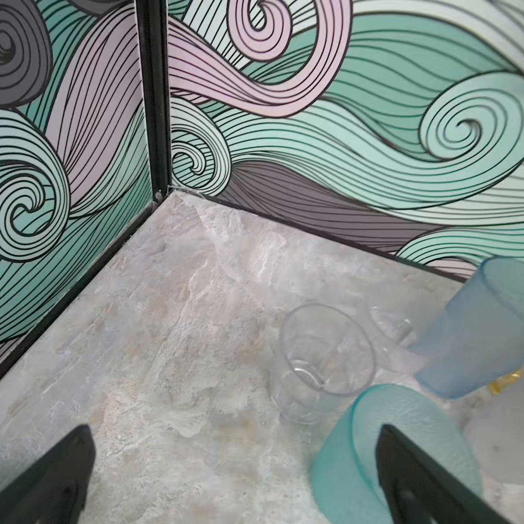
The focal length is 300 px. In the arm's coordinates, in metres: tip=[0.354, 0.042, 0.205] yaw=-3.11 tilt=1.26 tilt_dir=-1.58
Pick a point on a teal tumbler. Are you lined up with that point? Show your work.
Teal tumbler: at (349, 497)
Going straight down, the gripper lands: below the image
Offset right in the image: about 0.090 m
Offset up in the image: about 0.006 m
Image right, in the arm's axes = (cos(yaw), sin(yaw)) = (cos(-3.11), sin(-3.11)) = (-1.000, -0.032)
Image up, in the arm's axes = (-sin(yaw), cos(yaw)) = (0.032, -1.000)
Move = offset right * image right + offset up * image up = 0.090 * (-1.000, -0.032) + 0.006 * (0.032, -1.000) = (-0.090, -0.009) m
Goal = tip + move = (0.354, 0.042) + (-0.090, -0.009) = (0.264, 0.033) m
Distance to move = sqrt((-0.090)^2 + (-0.009)^2) = 0.090 m
Lined up (within 0.02 m)? 0.090 >= 0.02, so no
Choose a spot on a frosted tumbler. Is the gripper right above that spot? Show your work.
Frosted tumbler: at (512, 315)
Going straight down, the gripper lands: below the image
Offset right in the image: about 0.240 m
Offset up in the image: about 0.113 m
Image right, in the arm's axes = (cos(yaw), sin(yaw)) = (cos(-3.11), sin(-3.11)) = (-1.000, -0.032)
Image up, in the arm's axes = (-sin(yaw), cos(yaw)) = (0.032, -1.000)
Move = offset right * image right + offset up * image up = 0.240 * (-1.000, -0.032) + 0.113 * (0.032, -1.000) = (-0.236, -0.121) m
Goal = tip + move = (0.354, 0.042) + (-0.236, -0.121) = (0.118, -0.079) m
Distance to move = sqrt((-0.236)^2 + (-0.121)^2) = 0.265 m
Lined up (within 0.02 m)? 0.265 >= 0.02, so no
